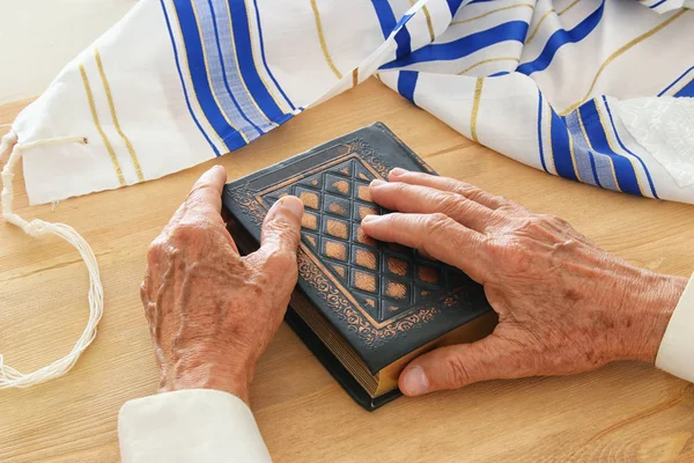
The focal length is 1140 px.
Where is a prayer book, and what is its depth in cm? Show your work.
Location: (360, 269)
Edge pixels: (293, 157), (413, 357)
Size in the image = √((413 − 293)² + (357 − 157)²) = 233 px
Physical size ≈ 14.5 cm
Distance = focal length × physical size ÷ size in the image = 1140 × 14.5 ÷ 233 = 70.9 cm
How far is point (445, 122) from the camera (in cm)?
87.4
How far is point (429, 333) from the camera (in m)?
0.683
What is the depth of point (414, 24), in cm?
87.1
